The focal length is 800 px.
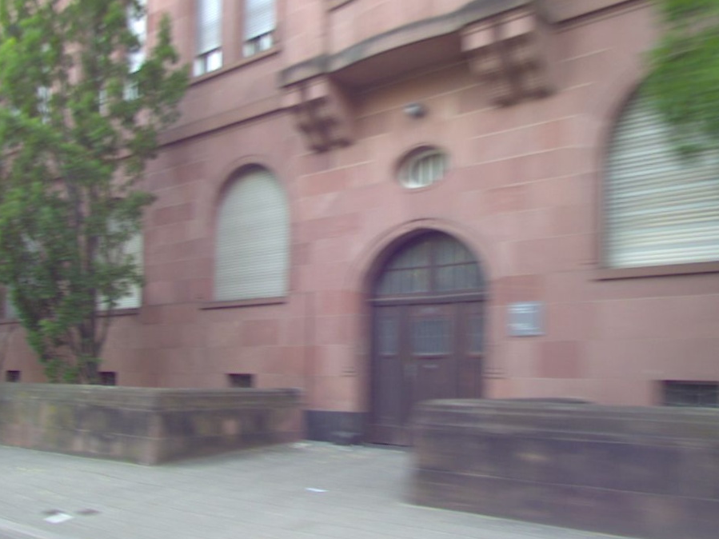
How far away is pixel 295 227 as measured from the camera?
44.8 ft

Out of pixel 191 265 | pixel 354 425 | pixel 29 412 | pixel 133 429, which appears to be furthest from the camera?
pixel 191 265

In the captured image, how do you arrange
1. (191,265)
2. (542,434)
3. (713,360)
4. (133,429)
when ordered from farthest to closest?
(191,265)
(133,429)
(713,360)
(542,434)

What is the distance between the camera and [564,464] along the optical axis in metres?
6.64

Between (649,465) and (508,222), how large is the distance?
16.5 ft

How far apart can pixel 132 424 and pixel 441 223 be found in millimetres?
5175

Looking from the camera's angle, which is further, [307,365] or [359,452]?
[307,365]

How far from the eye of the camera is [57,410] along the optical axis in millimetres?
12553

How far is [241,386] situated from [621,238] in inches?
302

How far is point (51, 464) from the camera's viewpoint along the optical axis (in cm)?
1141

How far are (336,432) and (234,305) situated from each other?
3.34 meters

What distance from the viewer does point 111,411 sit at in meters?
11.4

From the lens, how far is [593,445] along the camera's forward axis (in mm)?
6491

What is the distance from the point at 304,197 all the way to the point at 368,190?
1409 mm

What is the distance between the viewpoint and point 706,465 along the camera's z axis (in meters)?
5.89

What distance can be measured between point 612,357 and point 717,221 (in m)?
1.92

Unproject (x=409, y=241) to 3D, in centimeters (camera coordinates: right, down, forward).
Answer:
(77, -41, 1230)

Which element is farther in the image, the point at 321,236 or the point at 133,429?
the point at 321,236

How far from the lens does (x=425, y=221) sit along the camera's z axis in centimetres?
1179

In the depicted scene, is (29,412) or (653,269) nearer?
(653,269)

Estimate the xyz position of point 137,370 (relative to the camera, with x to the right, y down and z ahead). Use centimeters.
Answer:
(-456, 202, 1634)

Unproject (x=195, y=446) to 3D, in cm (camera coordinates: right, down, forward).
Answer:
(-233, 245, 1118)

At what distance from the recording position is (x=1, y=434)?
13793mm
